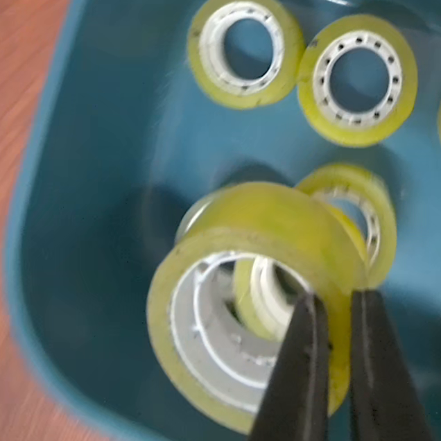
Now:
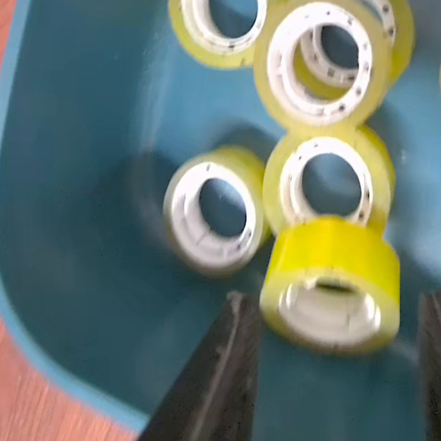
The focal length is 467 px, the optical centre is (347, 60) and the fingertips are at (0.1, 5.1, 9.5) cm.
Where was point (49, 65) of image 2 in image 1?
[81, 100]
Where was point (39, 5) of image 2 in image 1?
[79, 44]
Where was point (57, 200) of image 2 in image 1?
[75, 230]
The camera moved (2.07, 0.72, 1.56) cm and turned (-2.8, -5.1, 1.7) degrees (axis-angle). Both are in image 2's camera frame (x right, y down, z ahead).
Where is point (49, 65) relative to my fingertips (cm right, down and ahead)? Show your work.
Match in image 1: (81, 100)
Lens distortion: small
Without the rotation = (81, 100) rotated by (2.8, 5.1, -1.7) degrees = (135, 83)
Parallax in x = 135 - 49 = 86 px
Pixels from centre = 135 - 347 = -212 px
Depth = (focal length × move right - pixels from centre × move ahead) / parallax = (467 × 2.07 - (-212) × 1.56) / 86 = (966.69 - (-330.72)) / 86 = 1297.41 / 86 = 15.1 cm
Right of the camera = (x - centre x) × depth / focal length = (49 - 347) × 15.1 / 467 = -9.6 cm
Down from the camera = (y - centre y) × depth / focal length = (65 - 60) × 15.1 / 467 = 0.2 cm
From the fingertips = (right, down, depth) - fingertips = (-9.6, 0.2, 15.1) - (0.1, 5.1, 9.5) = (-9.7, -4.9, 5.6) cm
Is that point where the fingertips would close? no
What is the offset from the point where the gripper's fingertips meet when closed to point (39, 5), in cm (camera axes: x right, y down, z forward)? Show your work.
Match in image 1: (79, 44)
Lens distortion: small
Without the rotation = (79, 44) rotated by (2.8, 5.1, -1.7) degrees = (130, 29)
Parallax in x = 130 - 39 = 91 px
Pixels from centre = 130 - 347 = -217 px
Depth = (focal length × move right - pixels from centre × move ahead) / parallax = (467 × 2.07 - (-217) × 1.56) / 91 = (966.69 - (-338.52)) / 91 = 1305.21 / 91 = 14.3 cm
Right of the camera = (x - centre x) × depth / focal length = (39 - 347) × 14.3 / 467 = -9.4 cm
Down from the camera = (y - centre y) × depth / focal length = (5 - 60) × 14.3 / 467 = -1.7 cm
From the fingertips = (right, down, depth) - fingertips = (-9.4, -1.7, 14.3) - (0.1, 5.1, 9.5) = (-9.5, -6.8, 4.8) cm
Is that point where the fingertips would close? no
